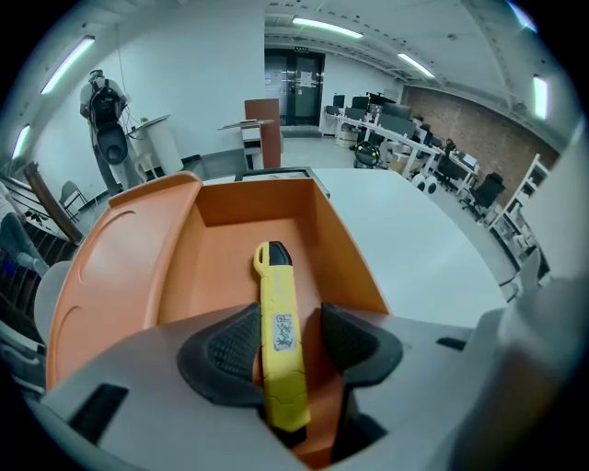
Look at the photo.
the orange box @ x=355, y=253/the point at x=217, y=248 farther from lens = the point at x=217, y=248
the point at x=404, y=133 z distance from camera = 57 inches
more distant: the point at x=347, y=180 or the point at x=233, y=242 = the point at x=347, y=180
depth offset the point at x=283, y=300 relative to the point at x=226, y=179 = -6 inches
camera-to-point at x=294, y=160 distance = 96 inches
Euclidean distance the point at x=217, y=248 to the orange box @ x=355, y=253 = 6 inches
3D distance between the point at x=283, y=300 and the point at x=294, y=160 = 109 inches
